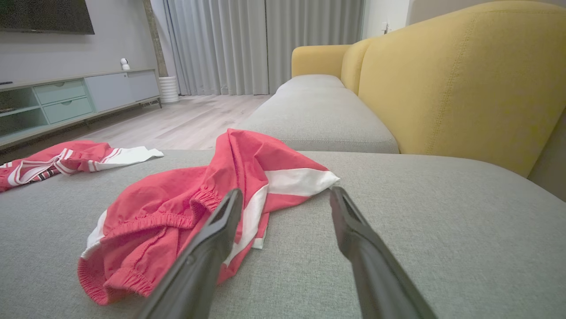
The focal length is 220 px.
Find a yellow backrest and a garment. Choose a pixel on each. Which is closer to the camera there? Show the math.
Yellow backrest: pixel (462, 75), depth ~ 47.9 cm
Garment: pixel (150, 223), depth ~ 21.8 cm
Compare the depths: 21.8 < 47.9
Closer: garment
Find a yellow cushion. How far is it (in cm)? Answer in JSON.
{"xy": [354, 54], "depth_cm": 167.4}
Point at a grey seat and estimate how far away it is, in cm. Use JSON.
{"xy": [468, 223], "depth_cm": 25.8}
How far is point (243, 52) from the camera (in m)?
3.52
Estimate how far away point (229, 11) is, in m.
3.26
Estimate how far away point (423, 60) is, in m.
0.59
